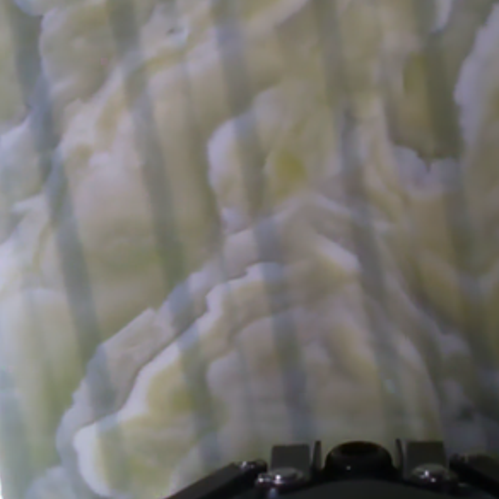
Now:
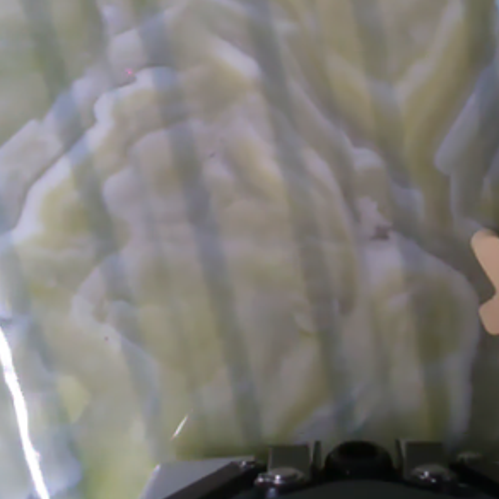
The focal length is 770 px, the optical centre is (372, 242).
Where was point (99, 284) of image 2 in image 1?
[197, 462]
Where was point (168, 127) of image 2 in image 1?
[272, 315]
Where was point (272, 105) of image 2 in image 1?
[369, 295]
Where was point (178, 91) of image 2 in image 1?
[284, 283]
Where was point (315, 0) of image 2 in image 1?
[411, 205]
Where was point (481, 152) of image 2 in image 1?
out of view
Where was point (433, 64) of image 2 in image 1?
out of view
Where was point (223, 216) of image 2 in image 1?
[318, 396]
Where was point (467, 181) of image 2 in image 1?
out of view
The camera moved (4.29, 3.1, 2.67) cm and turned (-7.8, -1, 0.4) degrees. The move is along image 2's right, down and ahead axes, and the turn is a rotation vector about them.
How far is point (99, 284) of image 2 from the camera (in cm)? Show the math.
Match in image 1: (197, 462)
Lens distortion: small
Without the rotation = (197, 462) rotated by (7.8, 1, -0.4) degrees = (217, 353)
Shift in x = 217 − 99 = 118 px
Pixels from centre = 217 − 372 = -155 px
Depth = (focal length × move right − pixels from centre × move ahead) / shift = (770 × 4.29 − (-155) × 2.67) / 118 = (3303.3 − (-413.85)) / 118 = 3717.15 / 118 = 31.5 cm
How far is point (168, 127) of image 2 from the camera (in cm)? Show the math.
Match in image 1: (272, 315)
Lens distortion: small
Without the rotation = (272, 315) rotated by (7.8, 1, -0.4) degrees = (286, 211)
Shift in x = 286 − 168 = 118 px
Pixels from centre = 286 − 372 = -86 px
Depth = (focal length × move right − pixels from centre × move ahead) / shift = (770 × 4.29 − (-86) × 2.67) / 118 = (3303.3 − (-229.62)) / 118 = 3532.92 / 118 = 29.9 cm
